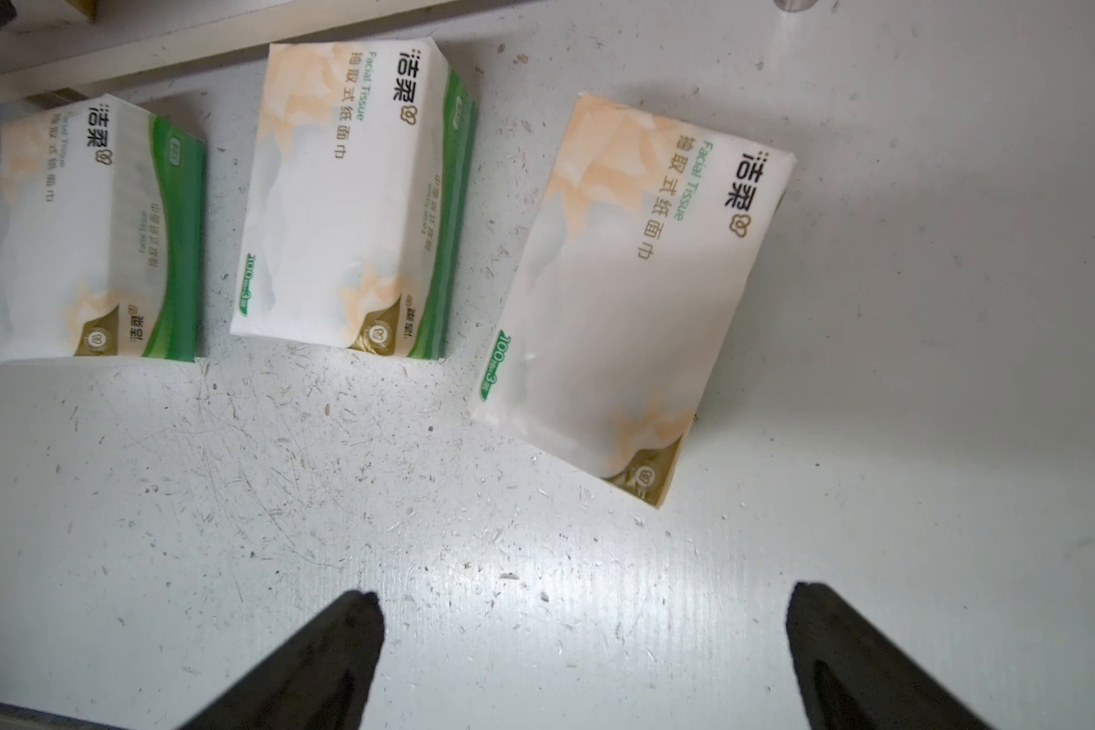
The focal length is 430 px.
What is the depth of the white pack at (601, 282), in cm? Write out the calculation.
Real size ≈ 8.8 cm
Edges: (523, 252), (726, 331)
Size in pixels = √((726 - 523)² + (331 - 252)²) = 218 px
Depth = focal length · real size / size in pixels = 430 · 8.8 / 218 = 17.4 cm
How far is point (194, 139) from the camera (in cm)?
27.3
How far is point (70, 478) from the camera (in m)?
0.294
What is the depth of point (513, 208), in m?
0.240
